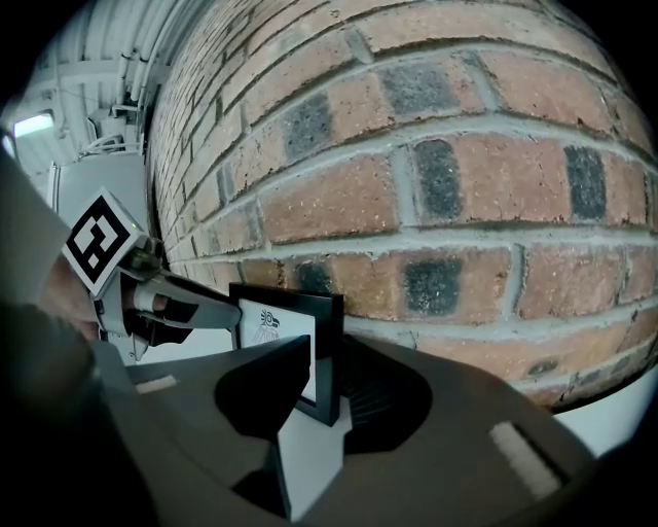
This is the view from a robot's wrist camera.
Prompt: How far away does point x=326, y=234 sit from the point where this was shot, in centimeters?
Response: about 10.5 cm

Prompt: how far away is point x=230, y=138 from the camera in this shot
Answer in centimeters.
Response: about 12.9 cm

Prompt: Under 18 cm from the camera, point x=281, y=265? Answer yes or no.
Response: yes

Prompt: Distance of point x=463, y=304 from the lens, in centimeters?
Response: about 7.1 cm

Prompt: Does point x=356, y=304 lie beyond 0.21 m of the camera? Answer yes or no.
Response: no

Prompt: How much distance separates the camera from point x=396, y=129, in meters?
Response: about 0.065 m

